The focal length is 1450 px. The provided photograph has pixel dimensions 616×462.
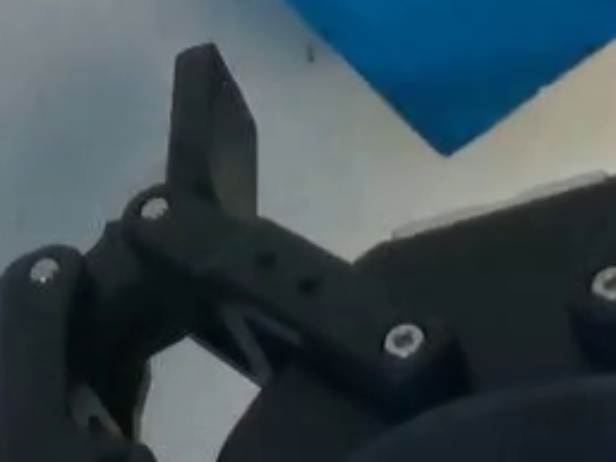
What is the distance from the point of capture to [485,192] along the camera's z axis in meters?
0.337

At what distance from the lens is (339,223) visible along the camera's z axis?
0.339 m

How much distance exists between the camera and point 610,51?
0.316m

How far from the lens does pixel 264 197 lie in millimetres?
333

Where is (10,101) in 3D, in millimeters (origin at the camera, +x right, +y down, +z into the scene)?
(-64, -28, 311)

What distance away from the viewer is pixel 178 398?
0.370 m

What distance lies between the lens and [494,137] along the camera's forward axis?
327 millimetres

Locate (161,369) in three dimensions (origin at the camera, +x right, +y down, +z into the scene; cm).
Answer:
(-3.7, 3.5, 36.4)

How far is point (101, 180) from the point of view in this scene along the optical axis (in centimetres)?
32.6

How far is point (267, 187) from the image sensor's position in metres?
0.331

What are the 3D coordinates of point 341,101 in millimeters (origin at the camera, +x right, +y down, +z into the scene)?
(7, -28, 318)

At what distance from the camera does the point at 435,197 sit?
1.106ft
